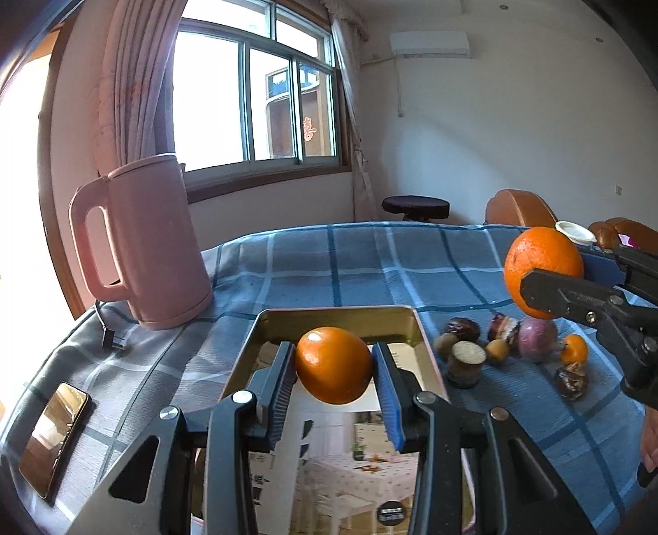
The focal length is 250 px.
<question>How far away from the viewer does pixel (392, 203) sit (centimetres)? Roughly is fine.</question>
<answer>The distance from the camera to pixel (392, 203) is 207 cm.</answer>
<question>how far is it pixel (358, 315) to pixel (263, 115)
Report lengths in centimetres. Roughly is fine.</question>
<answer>The Euclidean distance from pixel (358, 315) to pixel (263, 115) measures 168 cm.</answer>
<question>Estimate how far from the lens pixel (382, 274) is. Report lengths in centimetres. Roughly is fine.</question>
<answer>The camera is separated from pixel (382, 274) by 39 cm.</answer>
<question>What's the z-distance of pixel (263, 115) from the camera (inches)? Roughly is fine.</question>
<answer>Pixel (263, 115) appears at a camera distance of 54 in.</answer>
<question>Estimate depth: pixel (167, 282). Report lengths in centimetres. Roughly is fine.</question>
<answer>Pixel (167, 282) has a depth from the camera of 29 cm.</answer>
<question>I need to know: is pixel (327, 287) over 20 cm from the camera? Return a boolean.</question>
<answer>true</answer>
